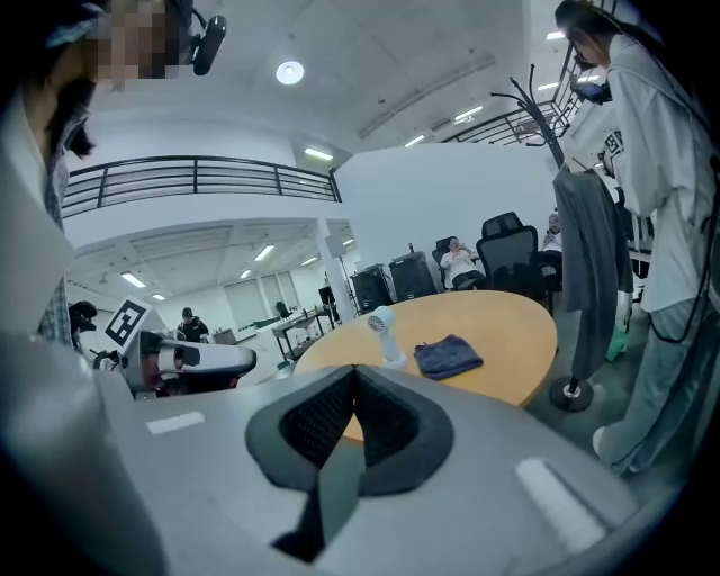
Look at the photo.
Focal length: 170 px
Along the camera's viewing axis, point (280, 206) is 248 cm out.
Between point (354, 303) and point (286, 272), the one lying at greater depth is point (286, 272).
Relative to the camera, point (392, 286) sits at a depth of 303 cm.
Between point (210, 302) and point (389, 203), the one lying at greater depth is point (210, 302).
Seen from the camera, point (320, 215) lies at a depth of 307 cm.
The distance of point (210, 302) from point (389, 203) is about 616 cm.
